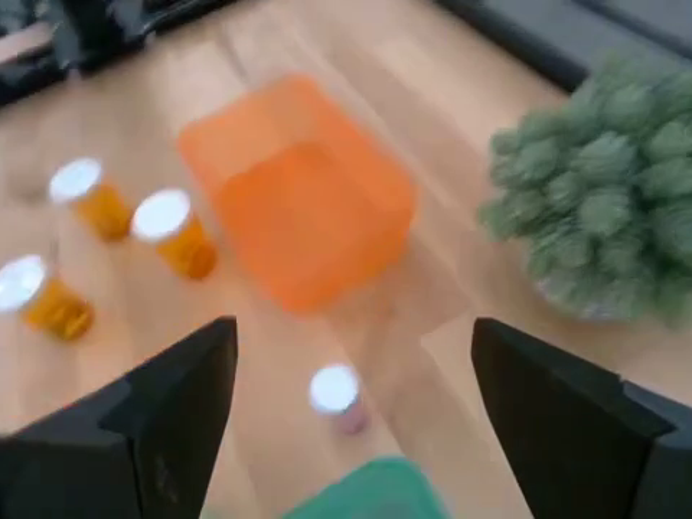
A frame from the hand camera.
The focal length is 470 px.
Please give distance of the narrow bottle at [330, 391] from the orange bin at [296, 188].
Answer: Approximately 22.1 centimeters.
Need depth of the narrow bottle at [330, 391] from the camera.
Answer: Approximately 25.5 centimeters.
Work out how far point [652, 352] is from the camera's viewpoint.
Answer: Approximately 30.7 centimeters.
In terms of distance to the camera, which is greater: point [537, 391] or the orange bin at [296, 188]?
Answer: The orange bin at [296, 188].
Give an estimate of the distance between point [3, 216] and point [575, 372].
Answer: Approximately 55.8 centimeters.
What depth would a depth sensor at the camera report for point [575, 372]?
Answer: Approximately 7.7 centimeters.
